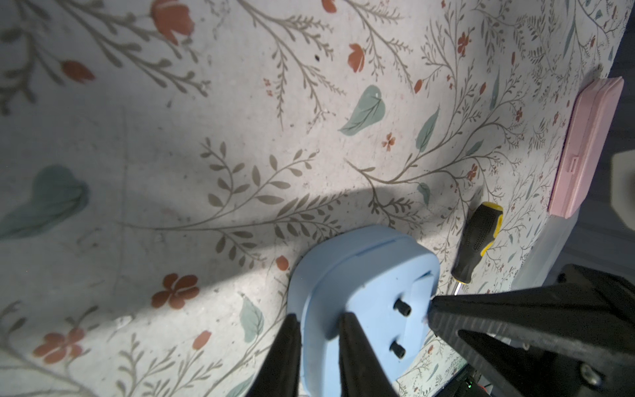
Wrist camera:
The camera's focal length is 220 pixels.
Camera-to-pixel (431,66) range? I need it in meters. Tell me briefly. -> Its depth is about 0.138 meters.
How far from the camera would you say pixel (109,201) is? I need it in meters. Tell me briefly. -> 0.073 meters.
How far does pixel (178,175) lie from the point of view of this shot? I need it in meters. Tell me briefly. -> That's 0.082 meters.
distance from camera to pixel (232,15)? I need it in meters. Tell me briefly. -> The camera is 0.078 meters from pixel (232,15).
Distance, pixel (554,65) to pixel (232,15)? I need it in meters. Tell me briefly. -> That's roughly 0.344 meters.
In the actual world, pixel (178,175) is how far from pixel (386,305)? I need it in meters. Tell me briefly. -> Around 0.105 meters.
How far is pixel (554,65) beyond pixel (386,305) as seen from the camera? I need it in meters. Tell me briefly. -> 0.136 meters.
